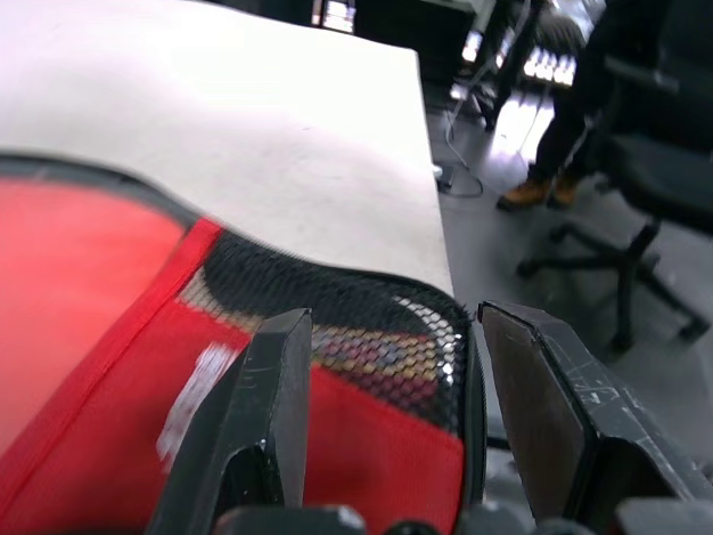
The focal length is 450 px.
- pixel column 268, row 270 z-depth (inches): 7
- straight-line distance pixel column 172, row 191 to pixel column 294, row 334 (inches): 6
- sensor-to-pixel column 366, row 374 distance (inches): 6
- camera-to-pixel column 231, row 405 distance (inches): 3
- measured depth of pixel column 294, row 334 (inches): 3
- distance pixel column 509, row 391 to pixel column 231, row 405 (inches): 2
- estimated depth of pixel column 400, row 260 (inches): 8
